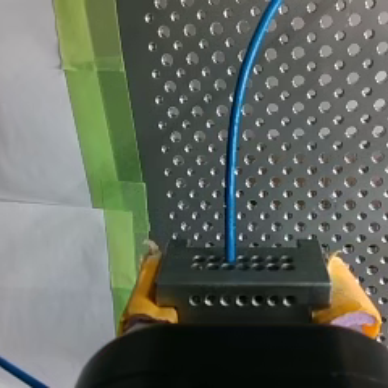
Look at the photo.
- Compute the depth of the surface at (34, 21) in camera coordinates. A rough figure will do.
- Around 16 inches.
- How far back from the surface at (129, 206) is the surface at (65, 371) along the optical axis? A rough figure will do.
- That's about 4 inches.
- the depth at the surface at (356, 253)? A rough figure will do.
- The surface at (356, 253) sits about 16 inches away.
